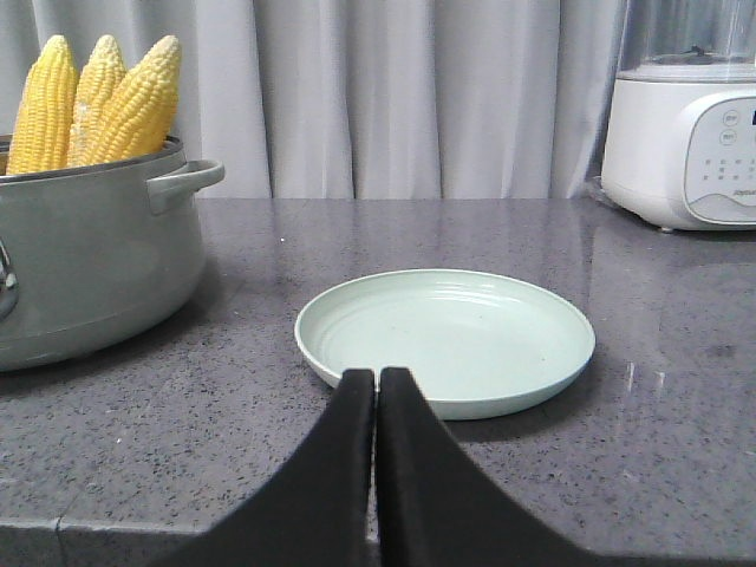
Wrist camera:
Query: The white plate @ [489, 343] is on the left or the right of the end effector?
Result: right
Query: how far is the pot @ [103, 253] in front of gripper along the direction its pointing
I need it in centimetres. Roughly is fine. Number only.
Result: 26
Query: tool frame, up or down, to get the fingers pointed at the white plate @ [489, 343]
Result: down
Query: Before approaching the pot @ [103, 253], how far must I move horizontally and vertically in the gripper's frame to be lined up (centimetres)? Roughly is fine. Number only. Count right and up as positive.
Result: [-17, -6]
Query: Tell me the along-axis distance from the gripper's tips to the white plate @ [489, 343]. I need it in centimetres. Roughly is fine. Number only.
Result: 26
